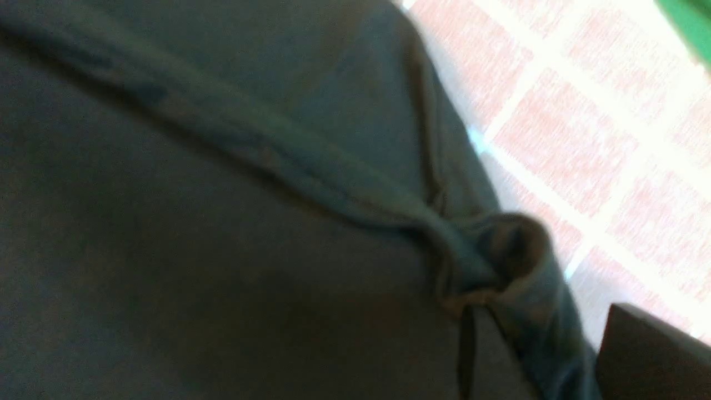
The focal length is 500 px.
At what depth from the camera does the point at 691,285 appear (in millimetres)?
174

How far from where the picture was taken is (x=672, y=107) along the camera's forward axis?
0.594 feet

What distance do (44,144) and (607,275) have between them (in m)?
0.18

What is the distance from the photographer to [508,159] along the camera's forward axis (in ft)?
0.55

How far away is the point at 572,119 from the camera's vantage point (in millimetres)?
175

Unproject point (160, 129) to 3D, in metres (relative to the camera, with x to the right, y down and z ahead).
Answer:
(-0.063, -0.025, 0.155)

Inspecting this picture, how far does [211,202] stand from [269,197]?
0.057 feet

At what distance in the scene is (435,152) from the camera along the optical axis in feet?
0.53

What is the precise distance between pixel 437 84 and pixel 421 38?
1.7 centimetres

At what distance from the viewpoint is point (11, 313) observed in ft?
0.46

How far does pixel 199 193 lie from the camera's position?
15.3 cm

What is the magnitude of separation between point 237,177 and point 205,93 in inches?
1.07

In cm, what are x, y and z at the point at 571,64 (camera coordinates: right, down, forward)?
(7.2, -5.1, 17.7)

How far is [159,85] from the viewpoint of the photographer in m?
0.15

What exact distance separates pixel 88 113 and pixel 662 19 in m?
0.20

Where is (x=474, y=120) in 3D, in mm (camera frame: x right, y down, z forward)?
(37, -30, 169)

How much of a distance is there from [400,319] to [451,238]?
29 mm

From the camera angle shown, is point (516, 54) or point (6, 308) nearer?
point (6, 308)

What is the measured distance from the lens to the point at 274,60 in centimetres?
16.2
